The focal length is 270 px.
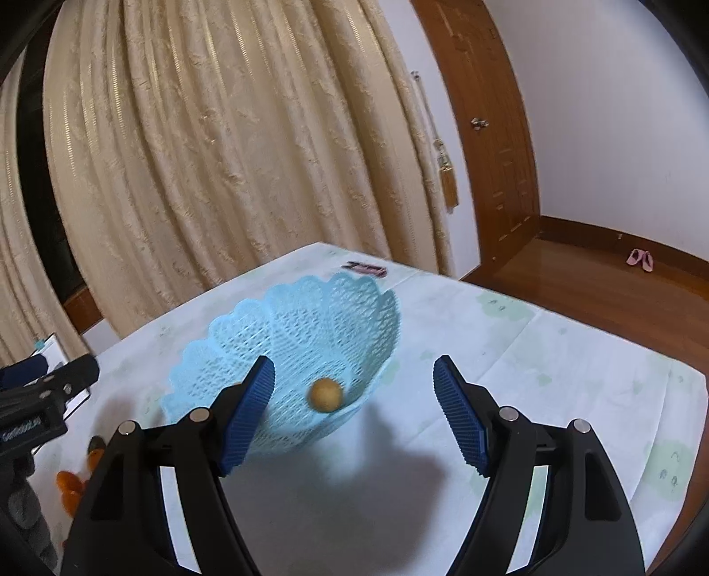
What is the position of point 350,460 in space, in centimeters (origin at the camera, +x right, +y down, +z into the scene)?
(-0.1, 11.2, 15.5)

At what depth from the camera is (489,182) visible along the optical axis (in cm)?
136.6

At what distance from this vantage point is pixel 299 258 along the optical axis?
545 mm

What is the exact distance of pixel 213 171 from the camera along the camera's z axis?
24.48 inches

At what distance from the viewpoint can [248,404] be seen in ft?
0.276

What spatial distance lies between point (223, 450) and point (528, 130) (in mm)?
2423

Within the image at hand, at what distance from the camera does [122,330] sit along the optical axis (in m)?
0.557

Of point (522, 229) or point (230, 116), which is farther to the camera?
point (522, 229)

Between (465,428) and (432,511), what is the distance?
3.31 inches

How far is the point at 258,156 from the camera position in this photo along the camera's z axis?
70.6cm

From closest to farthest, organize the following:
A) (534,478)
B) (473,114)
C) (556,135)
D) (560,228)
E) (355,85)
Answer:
(534,478) → (355,85) → (473,114) → (556,135) → (560,228)

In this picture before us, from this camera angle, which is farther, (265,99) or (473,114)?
(473,114)

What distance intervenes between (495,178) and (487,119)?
376 mm

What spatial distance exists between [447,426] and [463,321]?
0.373 feet

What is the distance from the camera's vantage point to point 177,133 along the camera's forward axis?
55.7 cm

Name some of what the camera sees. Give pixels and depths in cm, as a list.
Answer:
- basket [310,319]: 29.2 cm
- tan fruit [327,395]: 18.5 cm

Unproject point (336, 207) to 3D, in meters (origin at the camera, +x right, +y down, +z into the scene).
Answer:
(-0.048, -0.260, 0.819)

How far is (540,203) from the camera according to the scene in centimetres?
179.5
